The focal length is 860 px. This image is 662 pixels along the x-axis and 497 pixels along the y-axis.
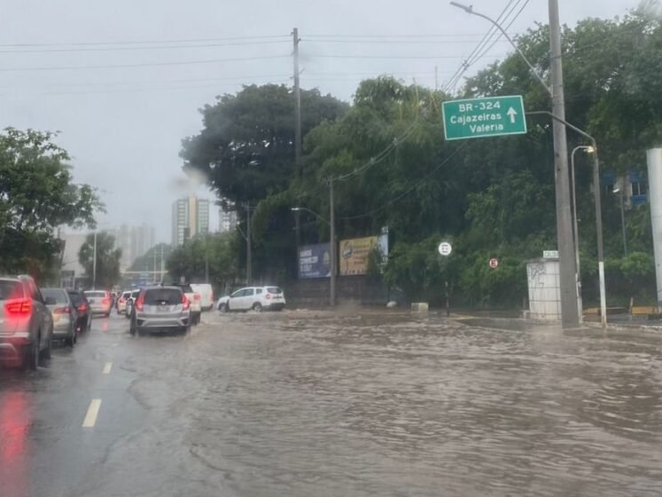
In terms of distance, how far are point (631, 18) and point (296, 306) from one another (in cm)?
3106

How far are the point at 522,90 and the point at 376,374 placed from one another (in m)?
33.1

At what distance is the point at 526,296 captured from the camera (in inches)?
1699

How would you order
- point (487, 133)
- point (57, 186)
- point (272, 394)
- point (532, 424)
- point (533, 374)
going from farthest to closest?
point (57, 186) > point (487, 133) > point (533, 374) > point (272, 394) > point (532, 424)

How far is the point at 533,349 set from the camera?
20.5 meters

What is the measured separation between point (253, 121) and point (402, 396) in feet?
191

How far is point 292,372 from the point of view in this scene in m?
15.8

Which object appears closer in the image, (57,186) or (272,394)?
(272,394)

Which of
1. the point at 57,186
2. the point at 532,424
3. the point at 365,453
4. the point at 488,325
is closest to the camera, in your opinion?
the point at 365,453

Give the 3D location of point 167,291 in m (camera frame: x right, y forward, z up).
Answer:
(-5.17, 27.00, -1.36)

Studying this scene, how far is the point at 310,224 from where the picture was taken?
224 ft

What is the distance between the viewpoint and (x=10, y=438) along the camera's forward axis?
9.32 metres

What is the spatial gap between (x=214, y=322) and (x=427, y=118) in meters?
22.7

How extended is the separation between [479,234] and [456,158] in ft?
19.2

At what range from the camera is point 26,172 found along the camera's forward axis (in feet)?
122

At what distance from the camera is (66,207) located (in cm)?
3908

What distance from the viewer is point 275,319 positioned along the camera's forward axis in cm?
3865

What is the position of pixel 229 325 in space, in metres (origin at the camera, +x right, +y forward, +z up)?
(-3.95, 33.17, -2.97)

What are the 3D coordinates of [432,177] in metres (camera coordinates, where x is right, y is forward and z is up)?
(6.18, 52.37, 4.36)

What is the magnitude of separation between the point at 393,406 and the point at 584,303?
30833 millimetres

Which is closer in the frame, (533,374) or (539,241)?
(533,374)

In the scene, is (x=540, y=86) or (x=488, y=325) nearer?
(x=488, y=325)

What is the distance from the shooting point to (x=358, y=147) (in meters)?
58.5
